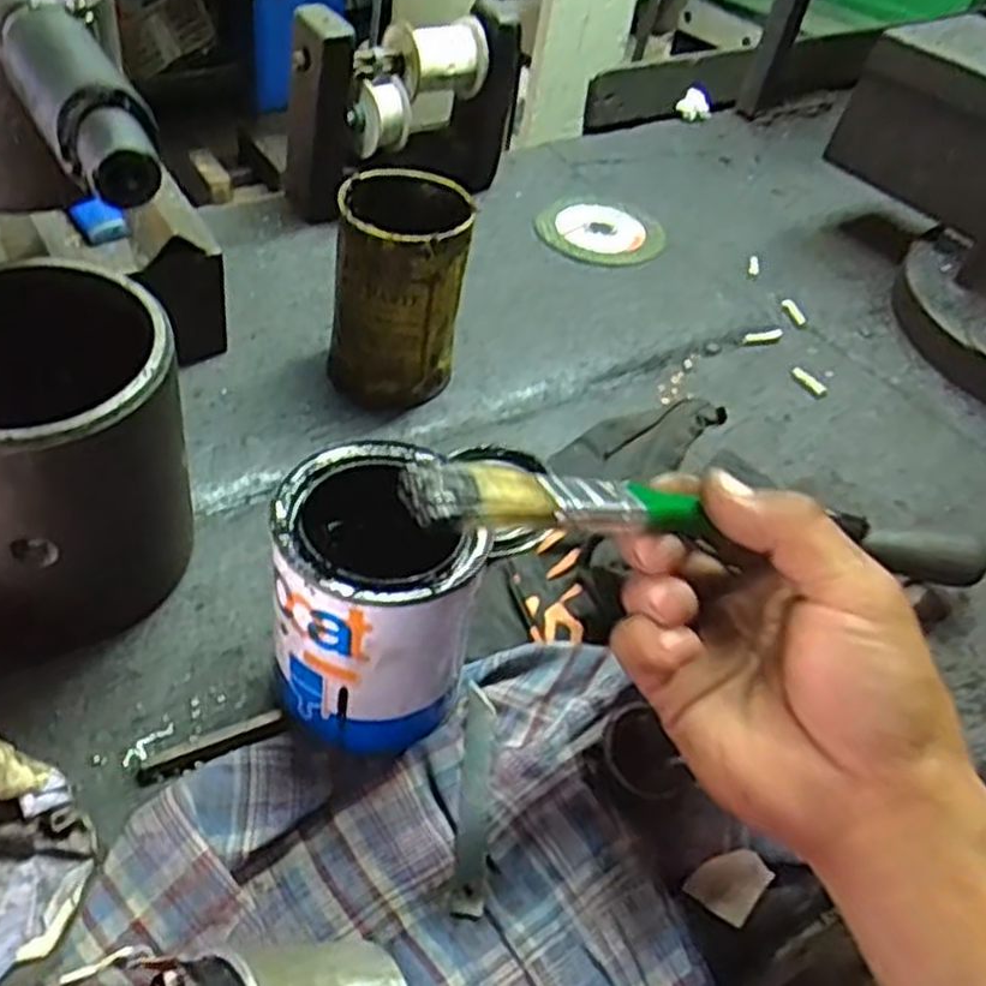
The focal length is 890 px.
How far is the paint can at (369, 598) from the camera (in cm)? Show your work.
Edge pixels: (380, 440), (380, 754)
True span ≈ 12.8 cm
Span in the image = 754 − 440 = 314 px
Depth = focal length × true span / span in the image = 890 × 12.8 / 314 = 36.3 cm
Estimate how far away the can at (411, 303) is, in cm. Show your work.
Edge pixels: (409, 169), (394, 410)
True span ≈ 13.9 cm
Span in the image = √((409 − 394)² + (410 − 169)²) = 241 px
Depth = focal length × true span / span in the image = 890 × 13.9 / 241 = 51.3 cm
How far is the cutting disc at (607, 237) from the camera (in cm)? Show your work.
Edge pixels: (534, 222), (665, 243)
True span ≈ 10.3 cm
Span in the image = √((665 − 534)² + (243 − 222)²) = 133 px
Depth = focal length × true span / span in the image = 890 × 10.3 / 133 = 68.9 cm
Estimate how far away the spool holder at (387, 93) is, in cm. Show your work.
Edge pixels: (286, 111), (513, 111)
True span ≈ 16.5 cm
Span in the image = 513 − 286 = 227 px
Depth = focal length × true span / span in the image = 890 × 16.5 / 227 = 64.7 cm
